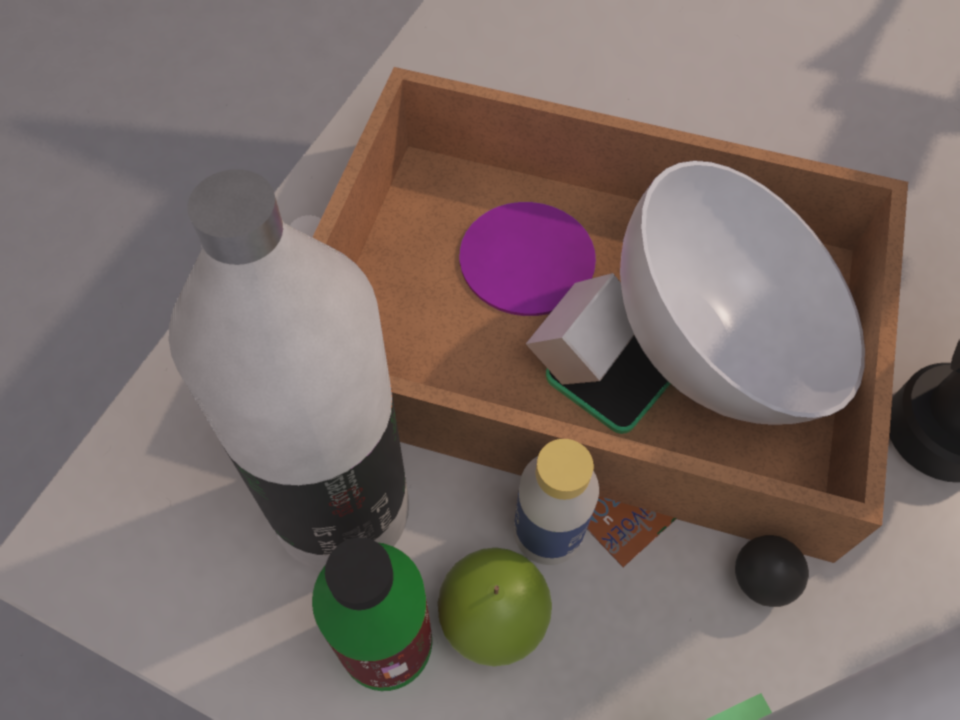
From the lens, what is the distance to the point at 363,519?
49.0 cm

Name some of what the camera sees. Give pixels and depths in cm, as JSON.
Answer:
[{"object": "bottle", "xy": [374, 613], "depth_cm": 41.2}]

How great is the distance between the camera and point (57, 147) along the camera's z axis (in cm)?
171.6

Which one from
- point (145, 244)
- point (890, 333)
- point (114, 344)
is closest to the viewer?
point (890, 333)

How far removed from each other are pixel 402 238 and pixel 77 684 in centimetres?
93.2

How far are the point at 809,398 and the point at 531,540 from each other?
0.673 feet

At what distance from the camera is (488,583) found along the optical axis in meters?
0.496

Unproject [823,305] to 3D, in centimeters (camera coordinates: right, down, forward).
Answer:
(23.7, -3.8, 61.4)

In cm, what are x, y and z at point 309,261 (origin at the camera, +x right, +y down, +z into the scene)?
(-6.5, -3.8, 34.0)

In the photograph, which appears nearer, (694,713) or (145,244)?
(694,713)

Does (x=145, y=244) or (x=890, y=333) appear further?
(x=145, y=244)

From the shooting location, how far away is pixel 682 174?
0.580 metres

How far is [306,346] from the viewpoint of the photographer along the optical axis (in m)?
0.345

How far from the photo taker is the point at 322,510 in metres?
0.456

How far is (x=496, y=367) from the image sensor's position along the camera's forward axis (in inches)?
24.73

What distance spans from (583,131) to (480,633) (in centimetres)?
36.8

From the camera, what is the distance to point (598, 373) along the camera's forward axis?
573 millimetres

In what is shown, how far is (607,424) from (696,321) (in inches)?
3.73
